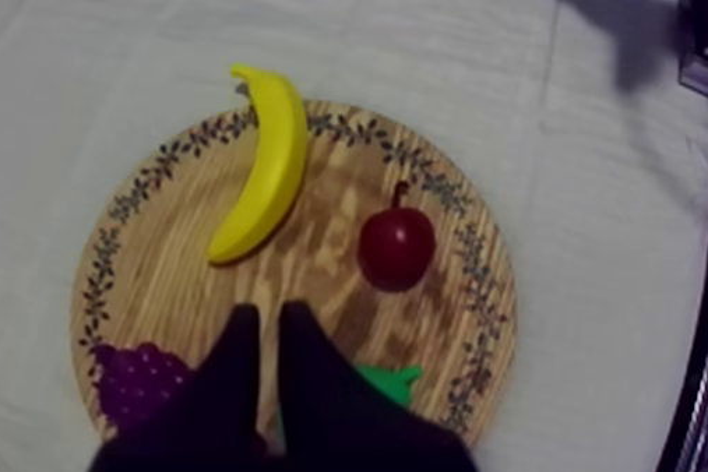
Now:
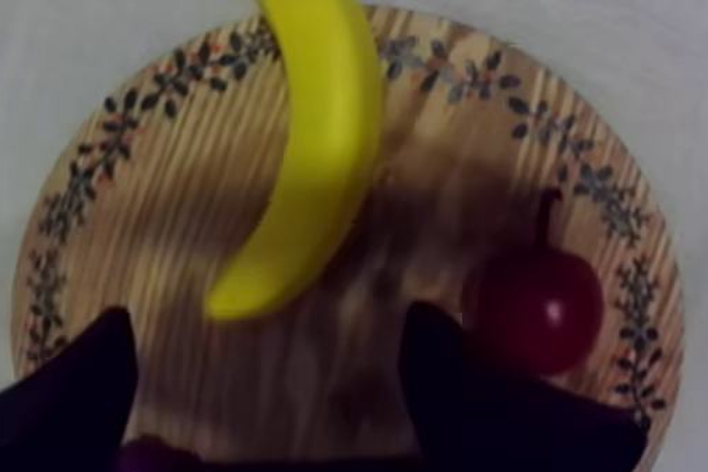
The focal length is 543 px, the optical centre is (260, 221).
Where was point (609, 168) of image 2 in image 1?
[443, 174]
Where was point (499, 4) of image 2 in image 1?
[381, 98]
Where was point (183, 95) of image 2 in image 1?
[205, 145]
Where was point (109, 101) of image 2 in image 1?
[163, 146]
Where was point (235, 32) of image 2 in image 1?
[235, 113]
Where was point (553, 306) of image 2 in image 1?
[400, 231]
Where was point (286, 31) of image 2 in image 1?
[261, 110]
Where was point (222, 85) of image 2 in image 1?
[227, 140]
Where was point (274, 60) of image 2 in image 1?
[255, 128]
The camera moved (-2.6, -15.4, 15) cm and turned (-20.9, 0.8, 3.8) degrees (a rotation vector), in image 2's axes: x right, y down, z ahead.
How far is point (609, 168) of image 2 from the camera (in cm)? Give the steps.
Match in image 1: (443, 174)
Lens distortion: too large to triangulate
Depth by eye ≈ 19.2 cm
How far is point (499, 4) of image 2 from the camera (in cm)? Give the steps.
Match in image 1: (381, 98)
Lens distortion: too large to triangulate
Depth by eye ≈ 21.0 cm
